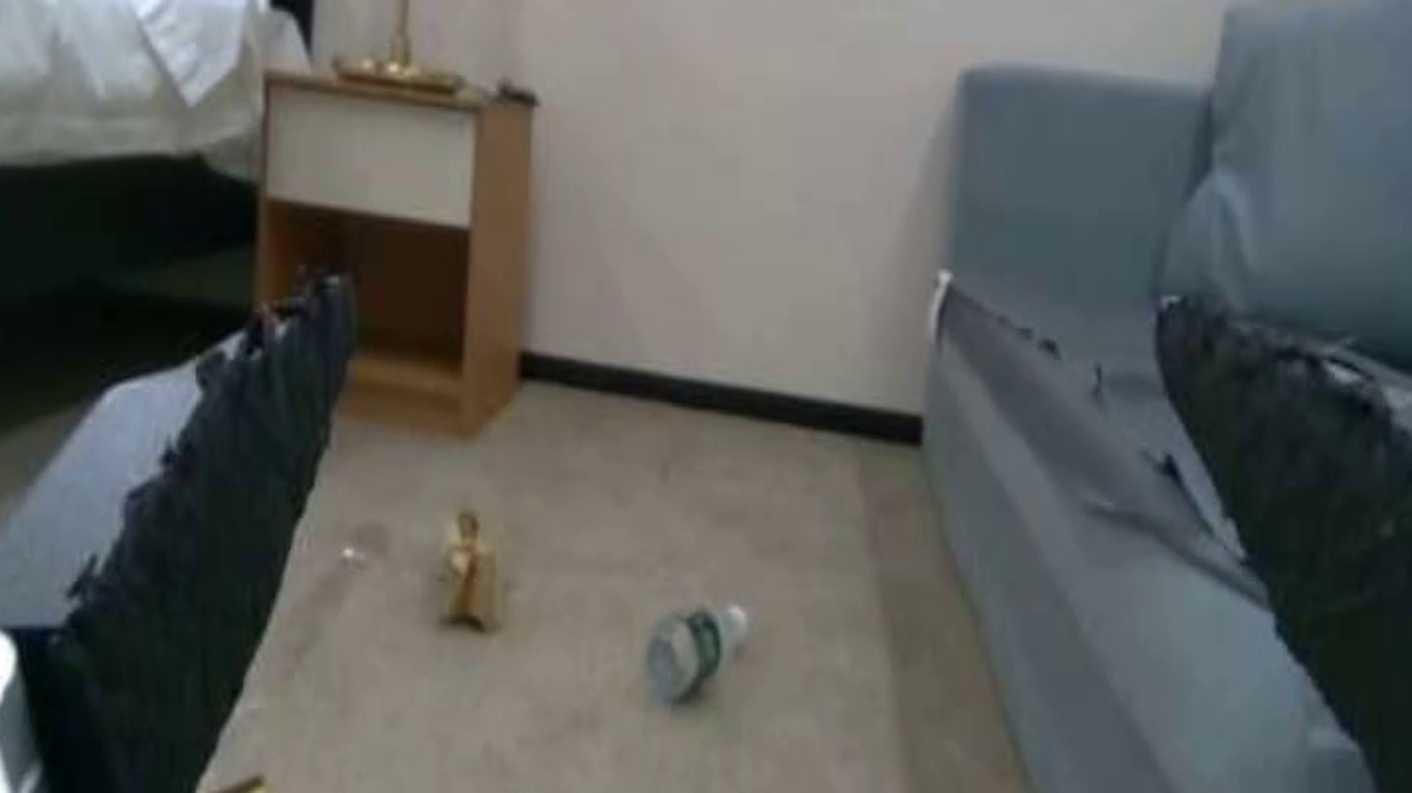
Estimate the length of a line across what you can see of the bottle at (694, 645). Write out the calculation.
Actual size: about 7.7 cm
Edge pixels: (666, 617), (718, 669)
Apparent size = sqrt((718 - 666)^2 + (669 - 617)^2) = 74 px
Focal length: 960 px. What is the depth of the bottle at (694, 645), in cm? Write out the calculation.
Distance = focal length * actual size / apparent size = 960 * 7.7 / 74 = 99.9 cm
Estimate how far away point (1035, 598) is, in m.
0.88
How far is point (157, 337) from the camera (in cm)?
203.6
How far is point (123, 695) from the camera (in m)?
0.07
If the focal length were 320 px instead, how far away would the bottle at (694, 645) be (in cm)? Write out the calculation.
Distance = focal length * actual size / apparent size = 320 * 7.7 / 74 = 33.3 cm
